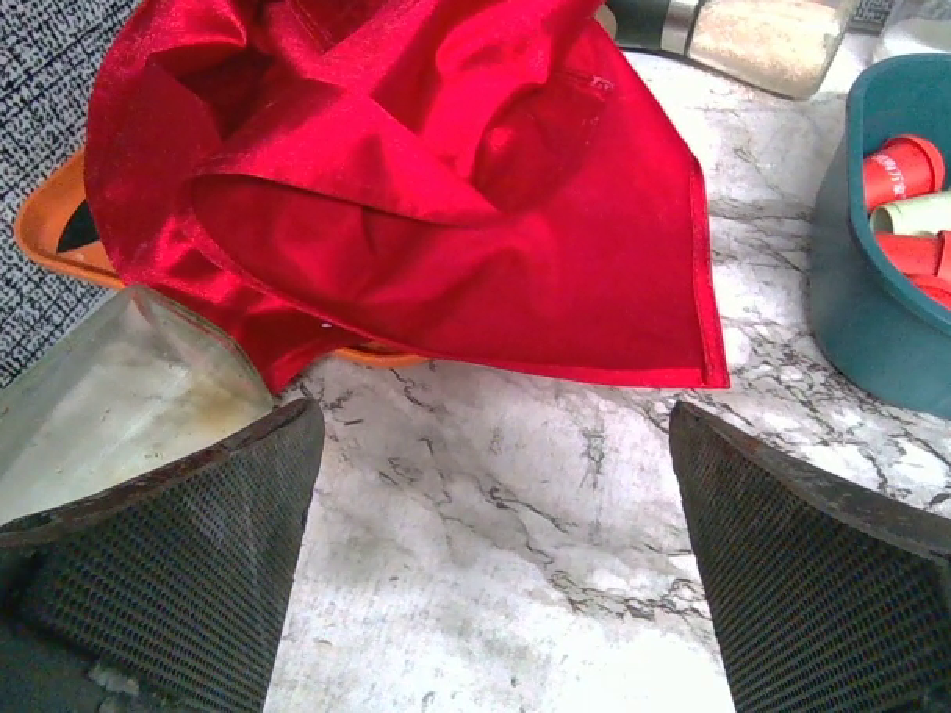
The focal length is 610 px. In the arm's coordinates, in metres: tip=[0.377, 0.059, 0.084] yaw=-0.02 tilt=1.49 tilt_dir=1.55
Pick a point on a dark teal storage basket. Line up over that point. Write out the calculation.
Dark teal storage basket: at (898, 344)
Spot straight below the gripper: (477, 521)
Gap right in the picture ≈ 0.144 m
Gap up in the picture ≈ 0.047 m
Picture right, in the arm's axes = (cos(yaw), sin(yaw)) = (cos(-0.02), sin(-0.02)) = (1.000, -0.020)
Picture up, in the arm's axes = (-sin(yaw), cos(yaw)) = (0.020, 1.000)
Move = gap right · picture right + gap up · picture up = 0.144 · (1.000, -0.020) + 0.047 · (0.020, 1.000) = (0.145, 0.044) m
Target = tip + move = (0.377, 0.059) + (0.145, 0.044) = (0.522, 0.103) m
Distance to move = √(0.145² + 0.044²) = 0.152 m
Already lined up (within 0.02 m)? 0.152 ≥ 0.02, so no
